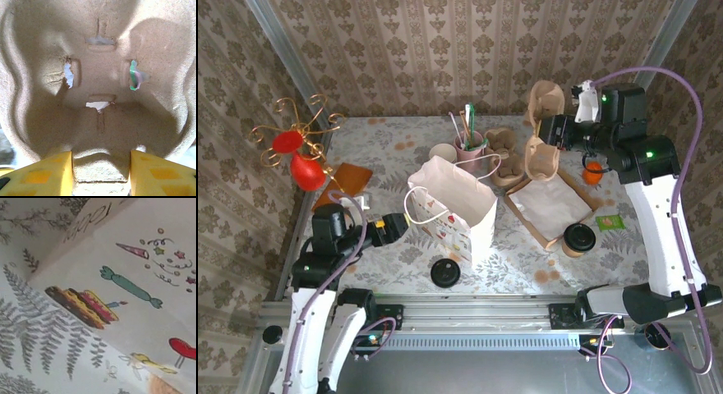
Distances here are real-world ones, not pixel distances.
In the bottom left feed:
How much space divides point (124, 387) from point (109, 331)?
5.6cm

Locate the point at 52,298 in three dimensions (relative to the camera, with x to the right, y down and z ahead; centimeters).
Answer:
(-3.4, 0.1, 31.0)

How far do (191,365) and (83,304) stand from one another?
0.279ft

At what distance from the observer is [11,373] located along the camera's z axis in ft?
0.942

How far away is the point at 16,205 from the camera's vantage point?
0.312 meters

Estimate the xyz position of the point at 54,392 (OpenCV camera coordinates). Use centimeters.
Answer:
(-2.9, 6.8, 29.7)

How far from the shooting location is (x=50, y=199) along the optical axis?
1.068 ft

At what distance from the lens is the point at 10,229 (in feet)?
1.005

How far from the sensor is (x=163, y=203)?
0.515ft

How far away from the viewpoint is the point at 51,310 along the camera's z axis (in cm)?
30.8

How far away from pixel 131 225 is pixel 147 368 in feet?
0.575

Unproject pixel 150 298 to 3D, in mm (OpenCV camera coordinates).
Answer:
(30, 1, 218)

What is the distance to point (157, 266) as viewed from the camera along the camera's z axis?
0.191 m

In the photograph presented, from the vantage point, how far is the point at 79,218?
26.5 centimetres

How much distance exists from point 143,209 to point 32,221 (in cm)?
16.6

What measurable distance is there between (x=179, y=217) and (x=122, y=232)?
1.52 inches

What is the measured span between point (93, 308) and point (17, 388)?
7.5 centimetres

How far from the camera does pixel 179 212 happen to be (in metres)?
0.155
